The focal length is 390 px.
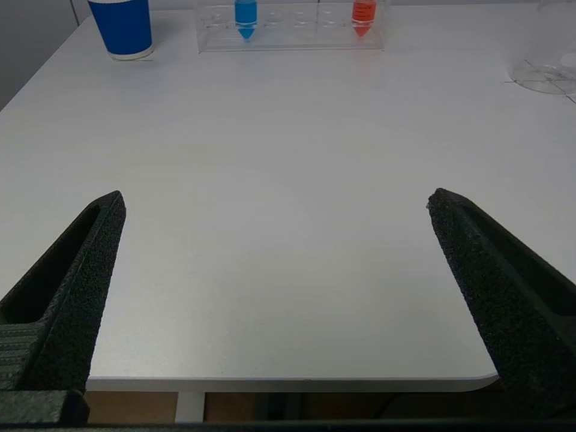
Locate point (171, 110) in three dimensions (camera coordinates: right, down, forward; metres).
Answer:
(-0.124, -0.112, 0.401)

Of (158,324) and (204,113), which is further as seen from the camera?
(204,113)

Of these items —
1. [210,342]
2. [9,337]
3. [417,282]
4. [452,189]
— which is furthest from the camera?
[452,189]

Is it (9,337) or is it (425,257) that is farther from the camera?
(425,257)

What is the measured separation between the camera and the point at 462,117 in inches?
16.01

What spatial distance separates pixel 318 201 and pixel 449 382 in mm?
154

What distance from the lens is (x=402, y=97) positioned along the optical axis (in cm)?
43.1

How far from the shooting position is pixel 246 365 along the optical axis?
0.216 metres

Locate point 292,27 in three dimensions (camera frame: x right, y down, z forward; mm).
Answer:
(5, -243, 500)

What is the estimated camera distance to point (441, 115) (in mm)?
409

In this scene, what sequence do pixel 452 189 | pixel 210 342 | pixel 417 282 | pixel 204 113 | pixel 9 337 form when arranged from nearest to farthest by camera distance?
pixel 9 337
pixel 210 342
pixel 417 282
pixel 452 189
pixel 204 113

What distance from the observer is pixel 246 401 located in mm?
230

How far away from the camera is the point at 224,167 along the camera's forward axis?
13.39 inches

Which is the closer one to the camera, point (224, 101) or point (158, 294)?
point (158, 294)

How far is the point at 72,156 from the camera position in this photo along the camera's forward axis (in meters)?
0.345

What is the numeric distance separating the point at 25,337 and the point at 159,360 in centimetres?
16.2

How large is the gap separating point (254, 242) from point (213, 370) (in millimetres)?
97

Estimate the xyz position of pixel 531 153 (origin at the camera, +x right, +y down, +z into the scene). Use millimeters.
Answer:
(219, -57, 370)

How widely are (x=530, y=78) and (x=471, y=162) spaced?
7.03 inches

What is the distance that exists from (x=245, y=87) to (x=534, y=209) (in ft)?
0.988

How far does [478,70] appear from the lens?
0.478 m

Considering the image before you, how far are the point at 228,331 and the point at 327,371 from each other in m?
0.061

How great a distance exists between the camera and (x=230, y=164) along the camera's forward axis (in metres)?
0.344
